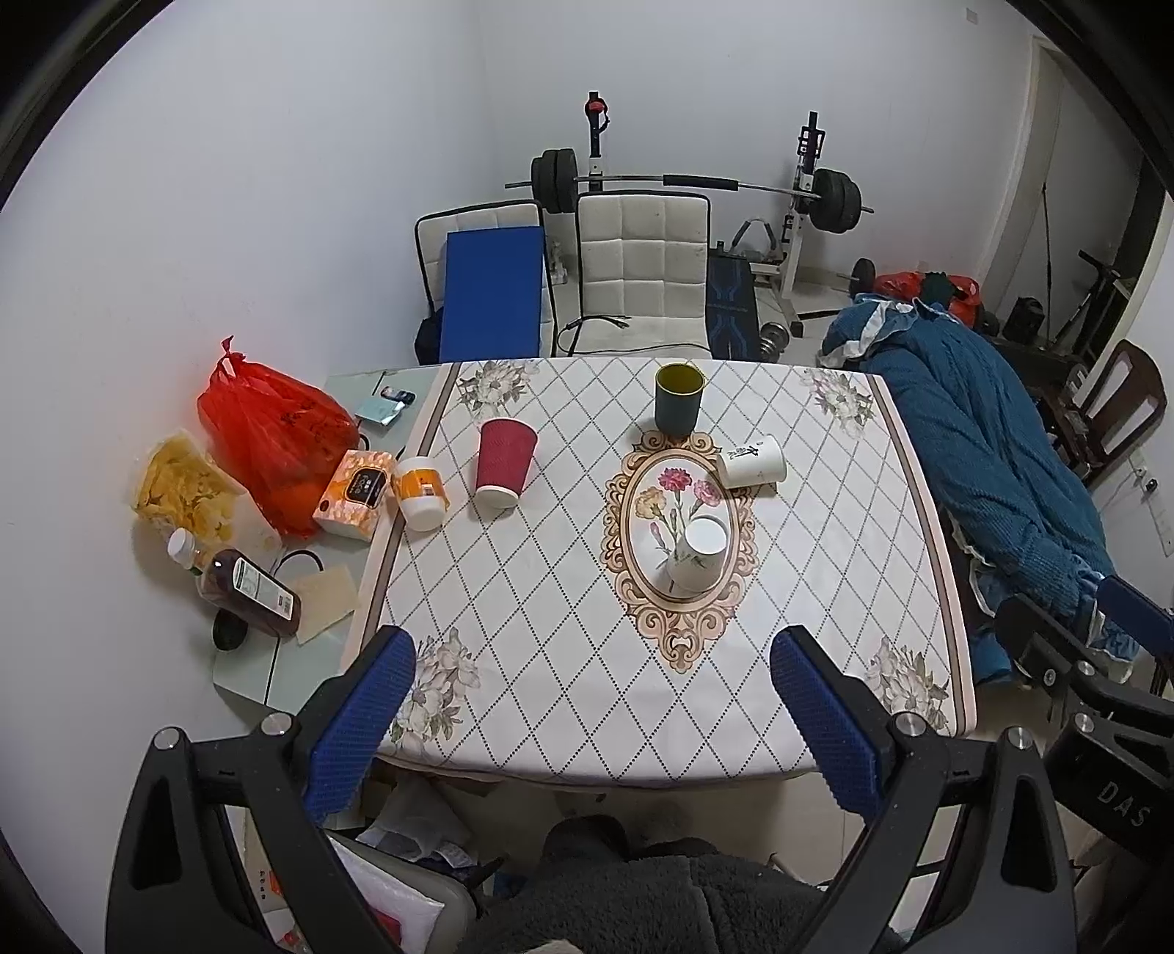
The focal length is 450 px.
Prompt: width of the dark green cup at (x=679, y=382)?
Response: 68 millimetres

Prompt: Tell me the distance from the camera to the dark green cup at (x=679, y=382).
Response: 682 millimetres

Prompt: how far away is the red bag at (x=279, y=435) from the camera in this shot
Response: 599 millimetres

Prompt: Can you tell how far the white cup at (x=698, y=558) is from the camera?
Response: 523 millimetres

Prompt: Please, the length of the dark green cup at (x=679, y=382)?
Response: 119 millimetres

